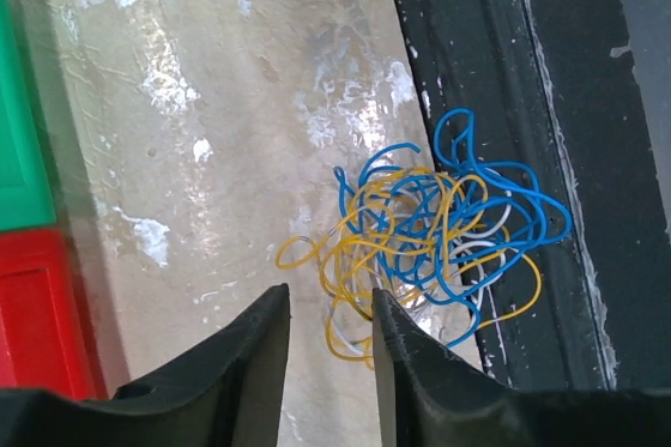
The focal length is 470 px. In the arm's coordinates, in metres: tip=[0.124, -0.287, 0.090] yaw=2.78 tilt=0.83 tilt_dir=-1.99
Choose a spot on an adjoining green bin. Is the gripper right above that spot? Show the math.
Adjoining green bin: at (7, 195)
Going straight down, the gripper lands at: (325, 272)
Error right in the image ≈ -0.118 m
Error up in the image ≈ 0.033 m
Image right, in the arm's axes = (cos(yaw), sin(yaw)) = (cos(2.78), sin(2.78)) = (-0.935, 0.354)
Image up, in the arm's axes = (-sin(yaw), cos(yaw)) = (-0.354, -0.935)
Move = error right × image right + error up × image up = -0.118 × (-0.935, 0.354) + 0.033 × (-0.354, -0.935) = (0.099, -0.073) m
New position = tip + move = (0.124, -0.287) + (0.099, -0.073) = (0.223, -0.360) m
Length of the move = √(0.099² + (-0.073)²) = 0.123 m
Lined up (within 0.02 m)? 0.123 ≥ 0.02, so no
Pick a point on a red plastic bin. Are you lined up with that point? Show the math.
Red plastic bin: at (24, 343)
Going straight down, the gripper lands at: (325, 272)
Error right in the image ≈ -0.113 m
Error up in the image ≈ -0.021 m
Image right, in the arm's axes = (cos(yaw), sin(yaw)) = (cos(2.78), sin(2.78)) = (-0.935, 0.354)
Image up, in the arm's axes = (-sin(yaw), cos(yaw)) = (-0.354, -0.935)
Move = error right × image right + error up × image up = -0.113 × (-0.935, 0.354) + (-0.021) × (-0.354, -0.935) = (0.113, -0.020) m
New position = tip + move = (0.124, -0.287) + (0.113, -0.020) = (0.237, -0.307) m
Length of the move = √(0.113² + (-0.020)²) = 0.115 m
Lined up (within 0.02 m)? 0.115 ≥ 0.02, so no
